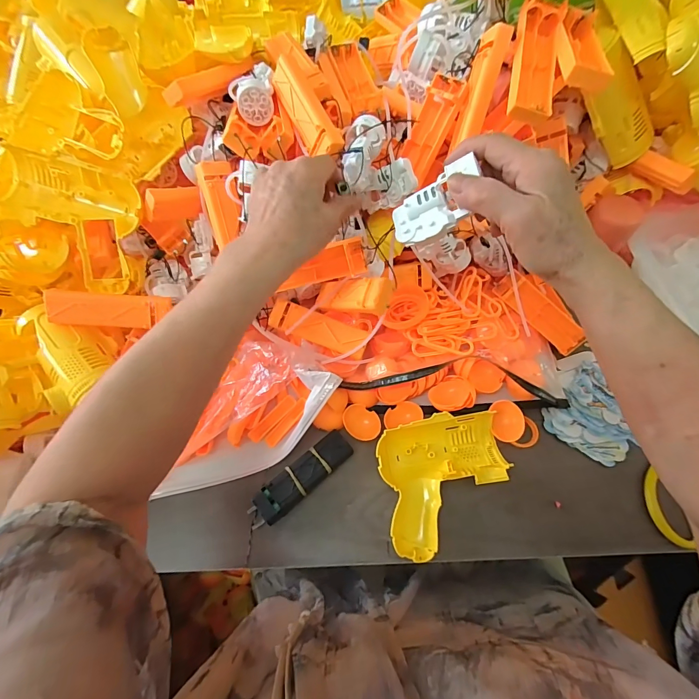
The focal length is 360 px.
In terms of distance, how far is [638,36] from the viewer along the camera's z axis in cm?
31.4

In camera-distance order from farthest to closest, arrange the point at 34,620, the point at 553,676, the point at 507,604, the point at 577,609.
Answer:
the point at 507,604 → the point at 577,609 → the point at 553,676 → the point at 34,620

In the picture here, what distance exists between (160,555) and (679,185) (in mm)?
642

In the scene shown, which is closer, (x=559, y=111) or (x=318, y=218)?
(x=318, y=218)

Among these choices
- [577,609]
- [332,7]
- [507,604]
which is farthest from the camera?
[332,7]

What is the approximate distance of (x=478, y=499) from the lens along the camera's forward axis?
14.52 inches

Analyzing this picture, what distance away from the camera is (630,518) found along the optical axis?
14.05 inches

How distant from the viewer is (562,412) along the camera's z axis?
399 millimetres

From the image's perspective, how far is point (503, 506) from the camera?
368 millimetres

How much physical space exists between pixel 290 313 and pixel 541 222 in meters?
0.256

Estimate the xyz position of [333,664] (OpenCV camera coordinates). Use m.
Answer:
(-0.010, 0.193, 0.223)

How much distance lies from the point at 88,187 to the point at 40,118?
97 mm

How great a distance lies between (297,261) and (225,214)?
0.152 meters

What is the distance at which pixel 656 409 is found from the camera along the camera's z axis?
22.8 centimetres

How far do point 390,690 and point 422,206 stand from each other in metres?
0.300

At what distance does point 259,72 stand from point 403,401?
14.90 inches

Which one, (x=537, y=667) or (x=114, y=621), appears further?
(x=537, y=667)

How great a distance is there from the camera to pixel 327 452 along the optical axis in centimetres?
37.9

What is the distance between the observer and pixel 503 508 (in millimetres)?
367

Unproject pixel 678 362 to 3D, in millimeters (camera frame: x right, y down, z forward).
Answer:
(198, 8, 219)

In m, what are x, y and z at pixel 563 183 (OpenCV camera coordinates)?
(0.132, -0.103, 0.225)

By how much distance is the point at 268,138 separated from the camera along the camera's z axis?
0.360 m
